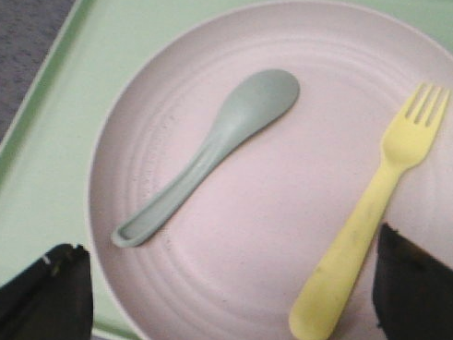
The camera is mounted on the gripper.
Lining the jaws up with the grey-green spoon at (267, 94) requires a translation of 2.5 cm right and 0.4 cm up.
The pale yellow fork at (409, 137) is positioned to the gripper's right.
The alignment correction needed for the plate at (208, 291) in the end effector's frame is 1.1 cm left and 9.0 cm down.
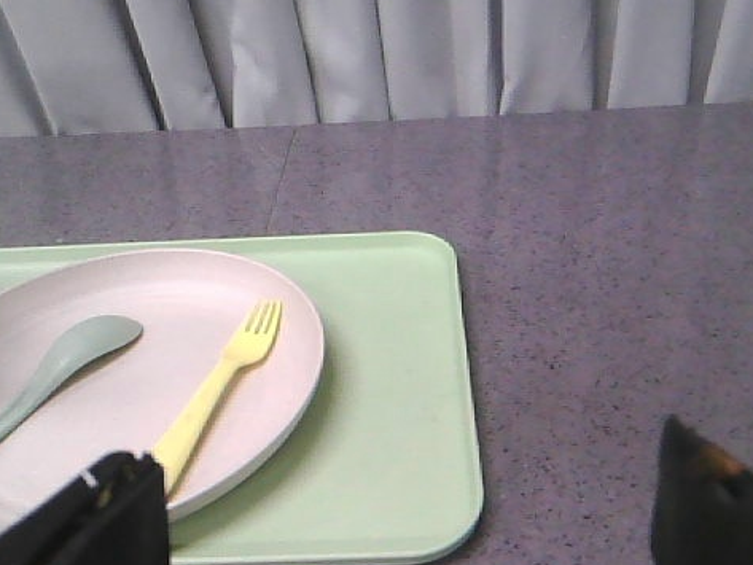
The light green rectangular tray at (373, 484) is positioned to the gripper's left.
